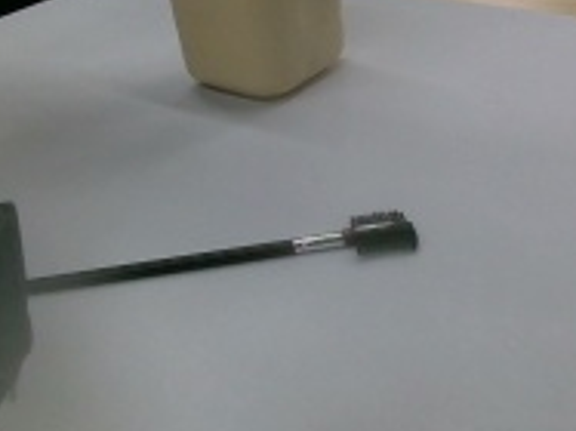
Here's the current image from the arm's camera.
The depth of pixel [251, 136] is 36 cm.
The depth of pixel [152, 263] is 28 cm.
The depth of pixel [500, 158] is 31 cm.
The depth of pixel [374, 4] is 51 cm.
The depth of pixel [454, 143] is 33 cm.
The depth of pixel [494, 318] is 23 cm.
